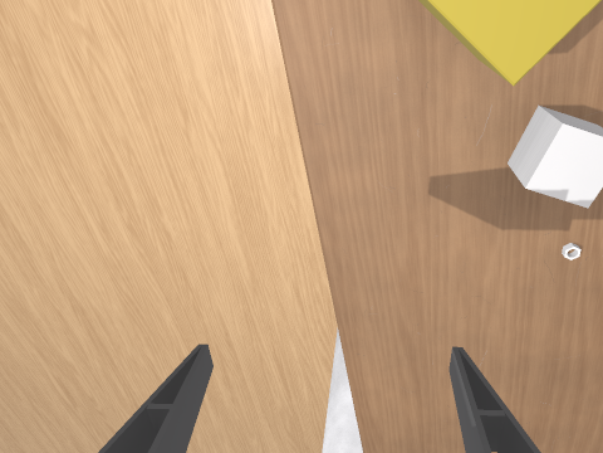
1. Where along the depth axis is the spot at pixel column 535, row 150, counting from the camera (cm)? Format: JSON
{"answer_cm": 22.0}
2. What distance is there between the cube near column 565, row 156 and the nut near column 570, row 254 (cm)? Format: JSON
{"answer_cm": 9.7}
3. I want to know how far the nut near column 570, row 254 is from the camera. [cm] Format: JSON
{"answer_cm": 27.3}
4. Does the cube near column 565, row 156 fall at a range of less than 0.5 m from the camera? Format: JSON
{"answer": true}
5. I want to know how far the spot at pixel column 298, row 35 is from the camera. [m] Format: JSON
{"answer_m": 0.237}
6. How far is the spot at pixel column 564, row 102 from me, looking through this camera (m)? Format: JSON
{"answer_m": 0.229}
